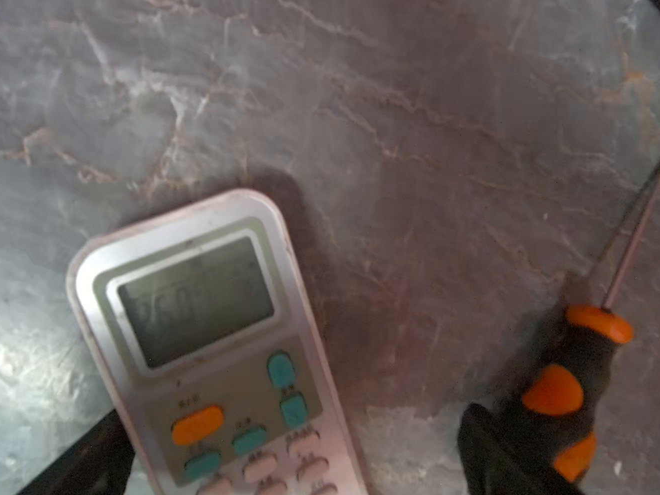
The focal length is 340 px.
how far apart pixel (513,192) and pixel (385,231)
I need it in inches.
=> approx 2.2 in
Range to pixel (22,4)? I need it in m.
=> About 0.074 m from the camera.
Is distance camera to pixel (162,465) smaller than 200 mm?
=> yes
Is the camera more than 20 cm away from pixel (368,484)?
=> no
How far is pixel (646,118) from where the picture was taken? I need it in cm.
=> 15.6 cm.
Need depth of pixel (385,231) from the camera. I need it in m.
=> About 0.118 m from the camera.
